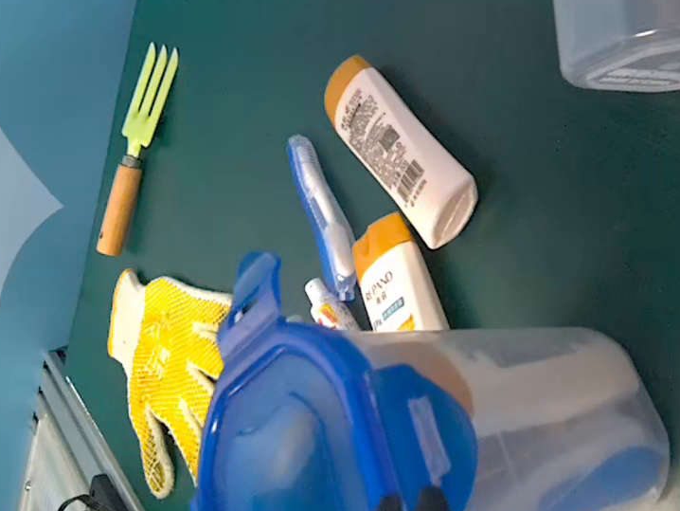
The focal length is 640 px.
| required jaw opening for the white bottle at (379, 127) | 3.6 cm |
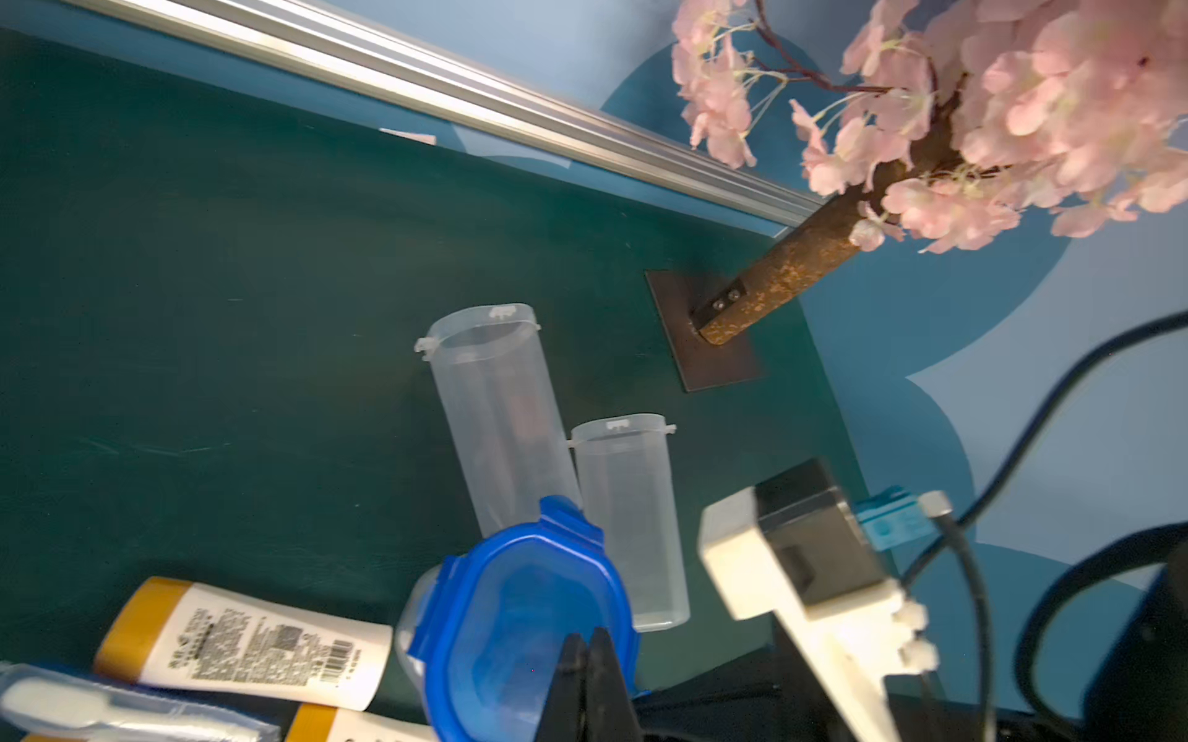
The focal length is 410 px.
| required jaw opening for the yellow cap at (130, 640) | 2.0 cm |
